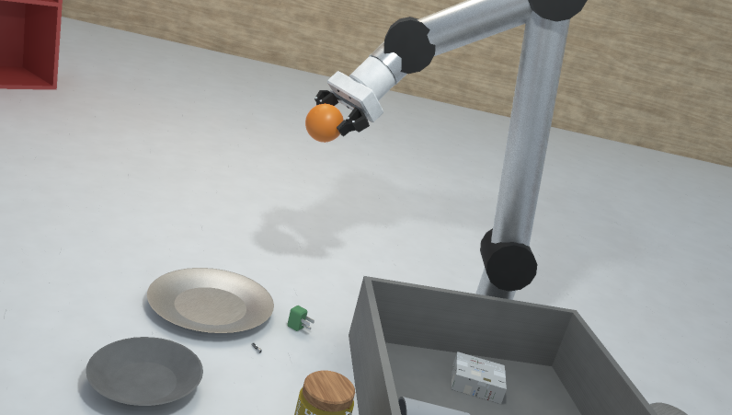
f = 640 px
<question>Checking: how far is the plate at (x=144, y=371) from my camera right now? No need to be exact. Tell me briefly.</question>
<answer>The plate at (x=144, y=371) sits 91 cm from the camera.</answer>
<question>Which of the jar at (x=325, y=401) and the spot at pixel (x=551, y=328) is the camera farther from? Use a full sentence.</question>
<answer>Between the jar at (x=325, y=401) and the spot at pixel (x=551, y=328), the greater distance from the camera belongs to the spot at pixel (x=551, y=328).</answer>
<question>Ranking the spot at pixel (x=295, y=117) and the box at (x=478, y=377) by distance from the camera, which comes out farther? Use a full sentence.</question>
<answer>Checking the spot at pixel (x=295, y=117) against the box at (x=478, y=377), the farther from the camera turns out to be the spot at pixel (x=295, y=117).</answer>
